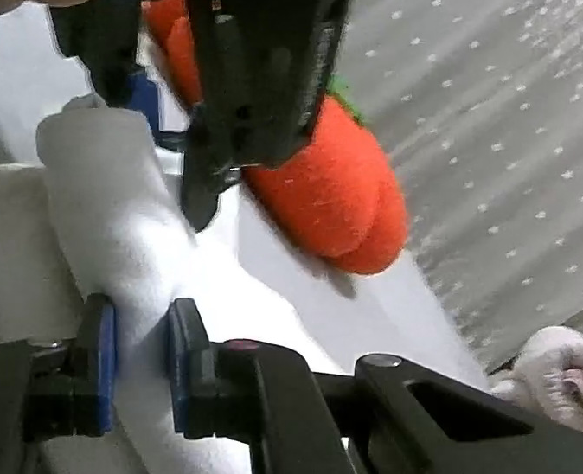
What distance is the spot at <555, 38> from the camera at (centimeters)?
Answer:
About 239.7 cm from the camera.
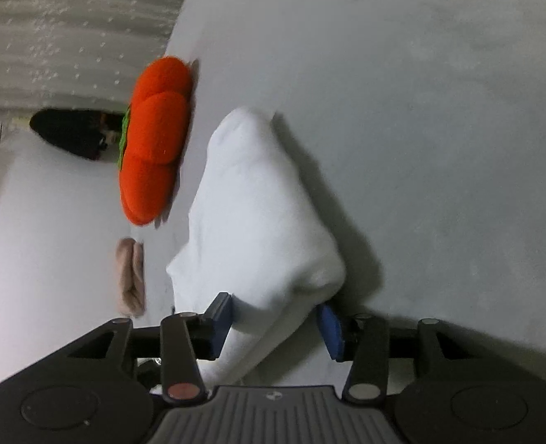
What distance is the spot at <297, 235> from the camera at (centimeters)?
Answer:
About 13.2 cm from the camera.
